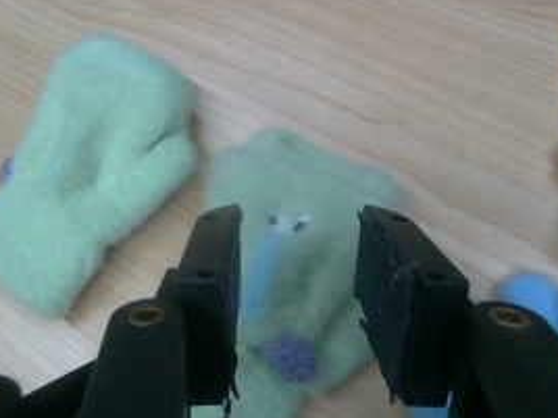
[request] Panning a tight window horizontally from the green glove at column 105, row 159 toward the purple pom-pom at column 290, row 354: is that a pan to the right or left?
A) right
B) left
[reply] A) right
[request] Suppose the green glove and the purple pom-pom swapped positions. From the camera's view, which side of the purple pom-pom would the green glove sit on, left or right?
A) right
B) left
[reply] A) right
[request] If a lidar swept both from the same distance, which of the green glove or the purple pom-pom would it hit with more beams?
A) the green glove
B) the purple pom-pom
[reply] A) the green glove
[request] If both were equally far from the lens, would the green glove block more of the view behind it than the purple pom-pom?
A) yes
B) no
[reply] A) yes
